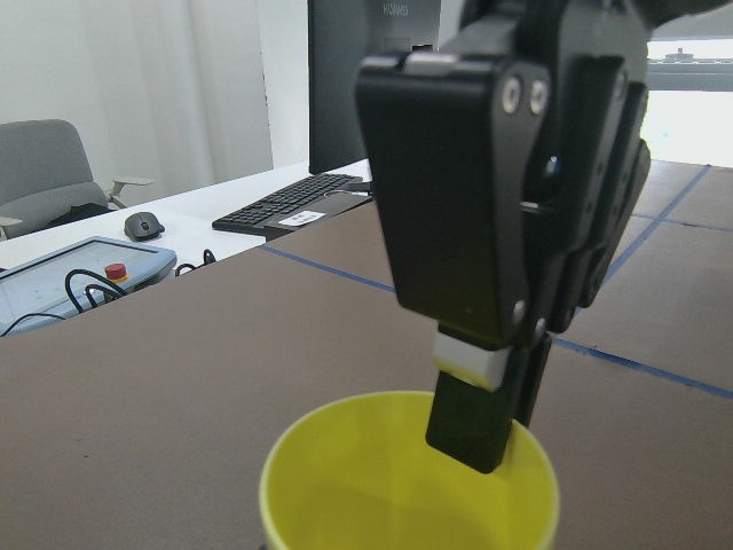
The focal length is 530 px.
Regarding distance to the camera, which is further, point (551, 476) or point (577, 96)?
point (551, 476)

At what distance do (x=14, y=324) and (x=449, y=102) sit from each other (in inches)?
28.47

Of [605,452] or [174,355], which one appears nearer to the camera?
[605,452]

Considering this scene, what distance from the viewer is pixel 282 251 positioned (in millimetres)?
690

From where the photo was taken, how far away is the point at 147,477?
34.2 cm

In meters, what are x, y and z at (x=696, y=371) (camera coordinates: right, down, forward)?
(0.264, 0.076, 0.423)

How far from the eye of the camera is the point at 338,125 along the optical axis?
941 millimetres

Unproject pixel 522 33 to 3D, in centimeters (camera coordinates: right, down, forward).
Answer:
(3.3, -5.1, 11.1)

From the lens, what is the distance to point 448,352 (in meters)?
0.150

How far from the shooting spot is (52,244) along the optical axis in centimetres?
100.8

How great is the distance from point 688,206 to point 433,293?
82.2cm

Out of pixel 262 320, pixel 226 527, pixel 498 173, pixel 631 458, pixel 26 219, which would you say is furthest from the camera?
pixel 26 219

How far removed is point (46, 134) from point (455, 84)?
2.213 meters

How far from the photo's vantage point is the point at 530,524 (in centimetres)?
14.7

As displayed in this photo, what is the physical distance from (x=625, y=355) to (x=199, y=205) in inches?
40.12

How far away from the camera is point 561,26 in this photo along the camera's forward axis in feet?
0.353

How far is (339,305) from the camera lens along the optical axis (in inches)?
21.60

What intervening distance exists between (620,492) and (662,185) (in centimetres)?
75.2

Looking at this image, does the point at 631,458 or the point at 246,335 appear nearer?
the point at 631,458

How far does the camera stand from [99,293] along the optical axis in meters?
0.725

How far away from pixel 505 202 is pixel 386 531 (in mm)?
119

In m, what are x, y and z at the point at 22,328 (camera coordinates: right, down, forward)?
(-0.428, 0.063, 0.659)

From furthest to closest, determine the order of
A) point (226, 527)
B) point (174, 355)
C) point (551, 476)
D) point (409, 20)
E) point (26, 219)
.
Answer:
1. point (26, 219)
2. point (409, 20)
3. point (174, 355)
4. point (226, 527)
5. point (551, 476)
